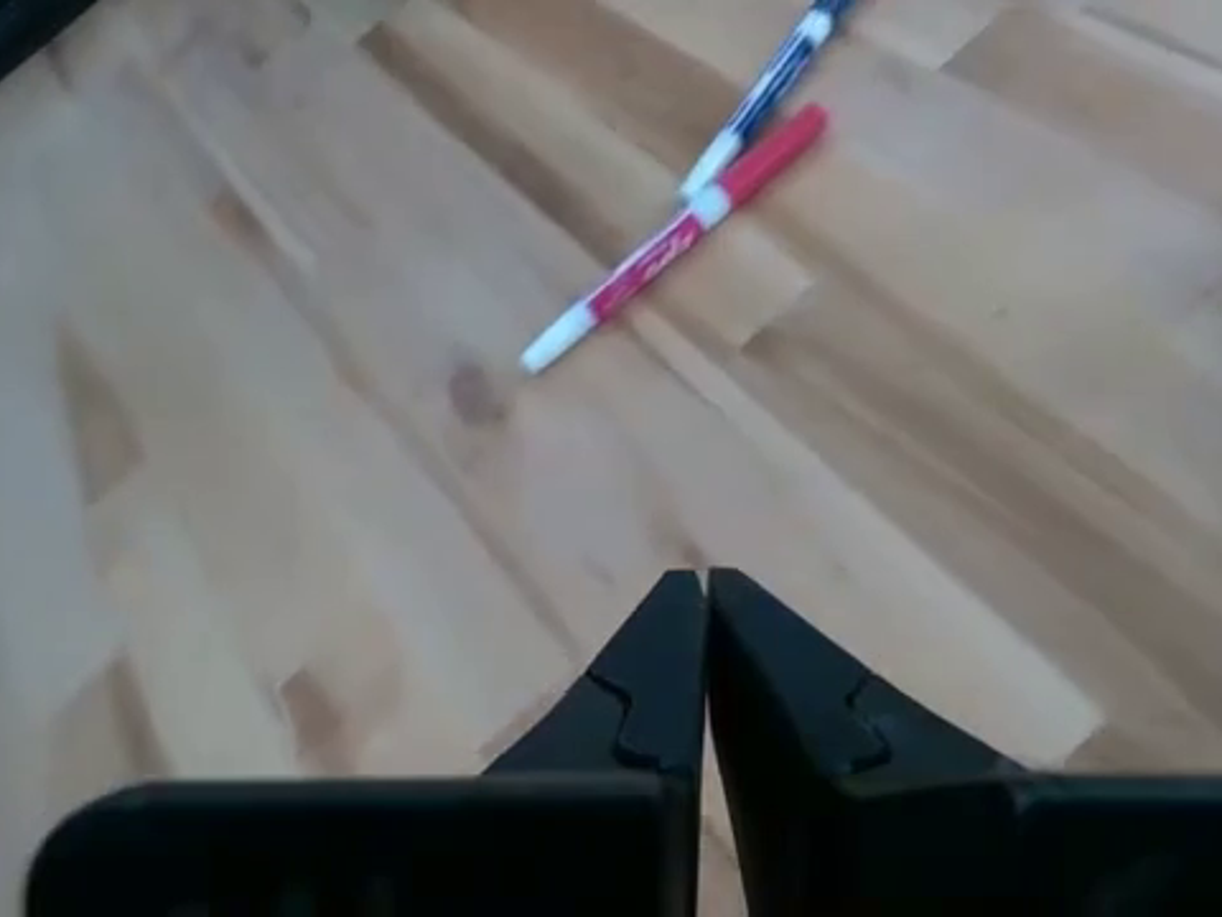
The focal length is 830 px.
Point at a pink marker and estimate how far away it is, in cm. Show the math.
Pixel: (787, 141)
Edge pixels: (522, 367), (823, 112)
Apparent span = sqrt((823 - 522)^2 + (367 - 112)^2) = 394 px
Actual span ≈ 13.7 cm
Distance = focal length * actual span / apparent span = 830 * 13.7 / 394 = 28.9 cm
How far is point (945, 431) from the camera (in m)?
0.235
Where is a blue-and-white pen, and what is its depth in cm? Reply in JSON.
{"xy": [726, 151], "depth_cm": 29.3}
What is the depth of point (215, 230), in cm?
37.9
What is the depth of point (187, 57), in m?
0.448
